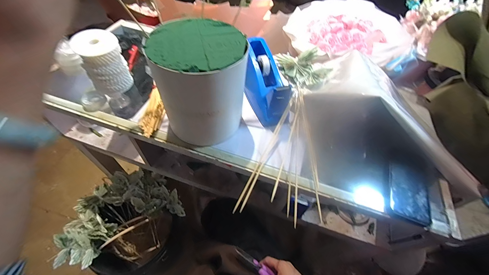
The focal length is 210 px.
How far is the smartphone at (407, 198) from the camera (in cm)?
43.5
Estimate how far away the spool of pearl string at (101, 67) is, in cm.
50.6
